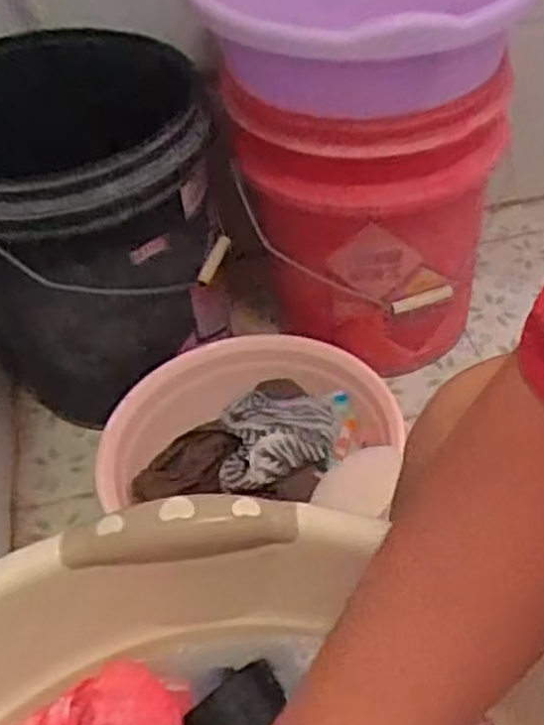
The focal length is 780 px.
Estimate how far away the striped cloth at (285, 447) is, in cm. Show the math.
Edge pixels: (220, 423), (338, 423)
Real size ~ 12.5 cm
Apparent size = 338 - 220 = 118 px
Distance from the camera = focal length * real size / apparent size = 780 * 12.5 / 118 = 82.6 cm
